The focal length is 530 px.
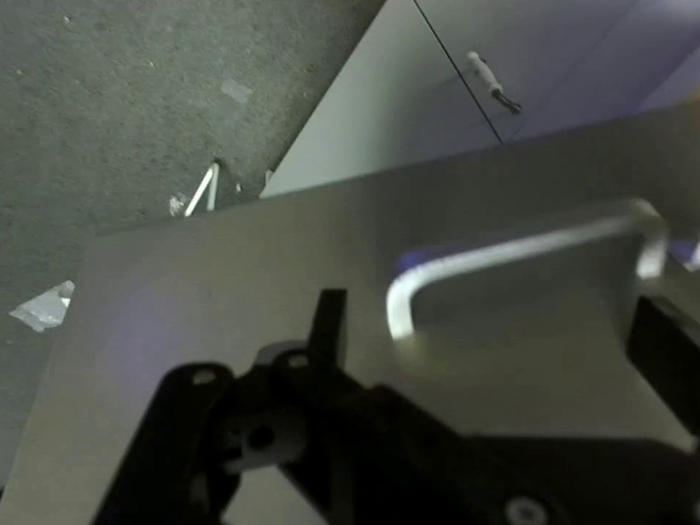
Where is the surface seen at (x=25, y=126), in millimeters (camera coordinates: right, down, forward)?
(-798, -335, 1366)

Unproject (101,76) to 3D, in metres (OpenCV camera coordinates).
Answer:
(-0.589, -0.443, 1.309)

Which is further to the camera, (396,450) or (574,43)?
(574,43)

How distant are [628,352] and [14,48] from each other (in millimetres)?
1471

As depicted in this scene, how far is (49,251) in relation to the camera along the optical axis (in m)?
1.60

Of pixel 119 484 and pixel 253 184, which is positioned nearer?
pixel 119 484

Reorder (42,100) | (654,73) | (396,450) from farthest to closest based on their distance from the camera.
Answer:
1. (42,100)
2. (654,73)
3. (396,450)

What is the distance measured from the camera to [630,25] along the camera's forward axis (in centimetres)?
48.3

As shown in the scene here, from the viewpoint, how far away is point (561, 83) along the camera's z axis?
1.767ft

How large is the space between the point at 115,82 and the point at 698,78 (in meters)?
1.28

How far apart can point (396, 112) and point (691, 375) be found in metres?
0.77

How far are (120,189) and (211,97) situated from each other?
37.8cm

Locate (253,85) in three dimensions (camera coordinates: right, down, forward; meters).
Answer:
(-0.241, -0.443, 1.356)

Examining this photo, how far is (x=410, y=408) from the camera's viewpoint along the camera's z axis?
92mm

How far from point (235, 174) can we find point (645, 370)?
144.6 centimetres

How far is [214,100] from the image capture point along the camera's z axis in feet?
4.50

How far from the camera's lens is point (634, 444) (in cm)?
9.2

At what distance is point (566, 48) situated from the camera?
0.54m

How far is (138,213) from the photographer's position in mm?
1555

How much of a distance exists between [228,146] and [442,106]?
0.87 metres

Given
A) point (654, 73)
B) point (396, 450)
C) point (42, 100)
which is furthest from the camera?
point (42, 100)

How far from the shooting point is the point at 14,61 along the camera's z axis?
1.27 meters

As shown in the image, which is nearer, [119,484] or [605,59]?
[119,484]
